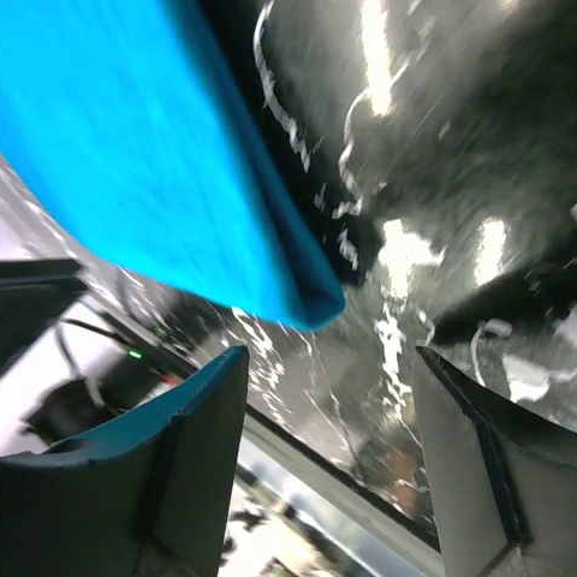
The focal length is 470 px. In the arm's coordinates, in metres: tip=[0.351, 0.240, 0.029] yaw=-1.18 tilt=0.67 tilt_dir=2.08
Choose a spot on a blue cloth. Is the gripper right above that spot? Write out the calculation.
Blue cloth: at (108, 101)
Where the gripper would land: (369, 308)
Offset right in the picture ≈ -0.086 m
Offset up in the picture ≈ 0.053 m
Picture right, in the arm's axes = (cos(yaw), sin(yaw)) = (cos(-1.18), sin(-1.18)) = (0.381, -0.925)
Picture up, in the arm's axes = (-sin(yaw), cos(yaw)) = (0.925, 0.381)
Move = offset right × picture right + offset up × picture up = -0.086 × (0.381, -0.925) + 0.053 × (0.925, 0.381) = (0.016, 0.100) m
New position = tip + move = (0.351, 0.240) + (0.016, 0.100) = (0.367, 0.340) m
Length of the move = √(0.016² + 0.100²) = 0.101 m
Lined up (within 0.02 m)? 0.101 ≥ 0.02, so no
